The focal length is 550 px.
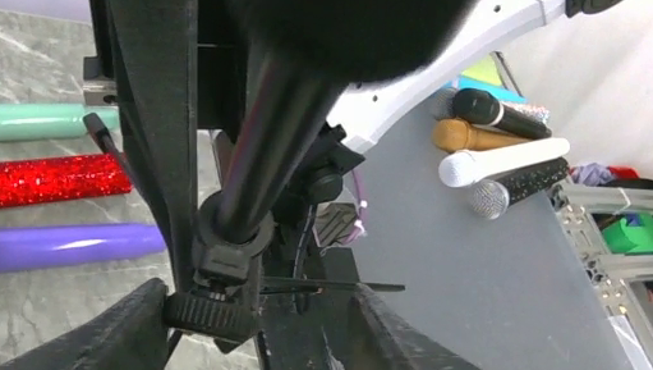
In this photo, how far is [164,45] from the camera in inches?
5.94

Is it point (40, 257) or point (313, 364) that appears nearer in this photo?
point (40, 257)

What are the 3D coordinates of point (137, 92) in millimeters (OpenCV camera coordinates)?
(-54, -26, 155)

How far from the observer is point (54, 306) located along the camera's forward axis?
0.43 metres

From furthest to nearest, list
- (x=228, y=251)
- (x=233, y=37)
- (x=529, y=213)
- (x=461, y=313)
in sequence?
1. (x=529, y=213)
2. (x=461, y=313)
3. (x=233, y=37)
4. (x=228, y=251)

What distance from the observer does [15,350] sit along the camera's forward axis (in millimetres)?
396

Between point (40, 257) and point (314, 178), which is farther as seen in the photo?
point (314, 178)

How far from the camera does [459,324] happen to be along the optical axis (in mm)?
621

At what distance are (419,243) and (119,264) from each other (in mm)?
348

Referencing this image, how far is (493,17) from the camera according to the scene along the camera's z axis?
0.42 metres

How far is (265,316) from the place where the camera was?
20.12 inches

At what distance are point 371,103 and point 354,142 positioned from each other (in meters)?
0.04

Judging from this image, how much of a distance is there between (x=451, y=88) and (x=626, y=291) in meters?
0.38

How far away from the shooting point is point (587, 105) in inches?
67.19

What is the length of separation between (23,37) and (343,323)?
1.467 feet

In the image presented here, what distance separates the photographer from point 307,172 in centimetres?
48.1

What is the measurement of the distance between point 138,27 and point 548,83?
60.86 inches

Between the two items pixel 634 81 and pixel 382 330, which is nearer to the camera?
pixel 382 330

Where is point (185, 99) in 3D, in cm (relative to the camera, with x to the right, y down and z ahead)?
(-4.1, -2.5, 15.9)

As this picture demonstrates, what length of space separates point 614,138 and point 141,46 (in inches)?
80.93

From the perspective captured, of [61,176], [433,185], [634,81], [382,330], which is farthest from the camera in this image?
[634,81]

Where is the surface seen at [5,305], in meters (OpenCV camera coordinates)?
(-0.255, 0.095, 0.411)

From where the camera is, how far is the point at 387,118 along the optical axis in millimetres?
464
